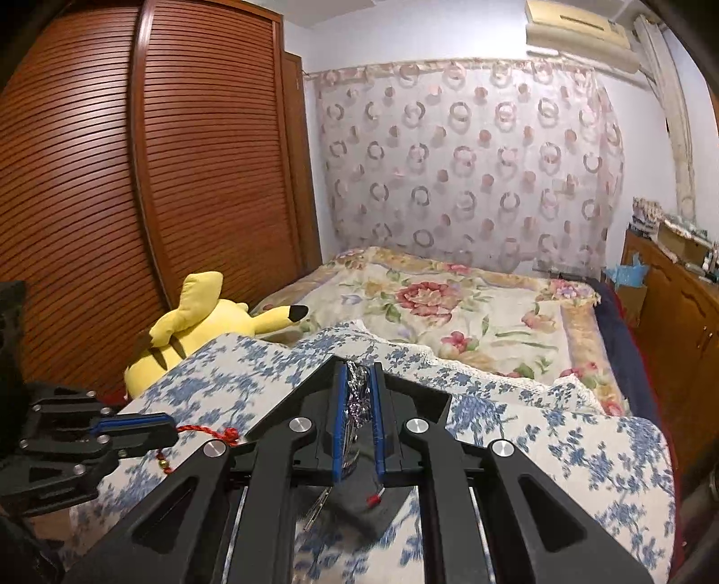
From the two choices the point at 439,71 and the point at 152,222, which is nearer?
the point at 152,222

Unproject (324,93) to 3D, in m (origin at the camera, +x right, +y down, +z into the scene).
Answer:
(-0.271, -1.687, 1.746)

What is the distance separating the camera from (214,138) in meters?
0.773

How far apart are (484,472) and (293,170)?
135.7cm

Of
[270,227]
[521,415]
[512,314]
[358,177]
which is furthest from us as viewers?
[358,177]

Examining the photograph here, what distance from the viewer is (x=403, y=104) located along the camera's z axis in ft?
5.193

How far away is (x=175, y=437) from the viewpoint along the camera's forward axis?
12.5cm

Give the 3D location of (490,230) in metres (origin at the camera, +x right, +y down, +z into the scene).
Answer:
(0.927, -0.512, 1.752)

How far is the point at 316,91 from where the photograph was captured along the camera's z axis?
69.41 inches

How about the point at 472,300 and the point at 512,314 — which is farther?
the point at 472,300

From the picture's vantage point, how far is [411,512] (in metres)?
0.174

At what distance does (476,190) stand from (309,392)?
1.863 meters

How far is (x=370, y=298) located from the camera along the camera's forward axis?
3.590 ft

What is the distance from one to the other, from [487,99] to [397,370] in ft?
5.961

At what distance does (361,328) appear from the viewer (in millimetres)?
865

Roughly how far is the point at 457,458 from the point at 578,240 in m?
2.078

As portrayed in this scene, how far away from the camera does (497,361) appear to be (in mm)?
703
